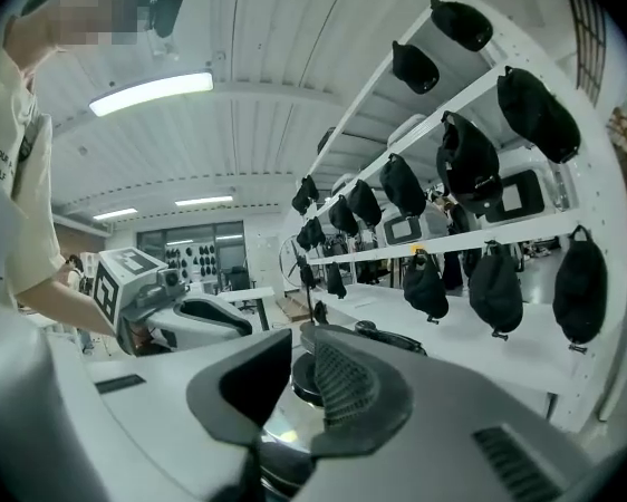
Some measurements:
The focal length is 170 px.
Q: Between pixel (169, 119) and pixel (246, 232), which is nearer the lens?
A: Pixel (169, 119).
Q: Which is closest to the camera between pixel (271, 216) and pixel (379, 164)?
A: Pixel (379, 164).
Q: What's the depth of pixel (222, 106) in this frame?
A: 1.44 m.
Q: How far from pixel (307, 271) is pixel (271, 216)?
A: 3.46 m.
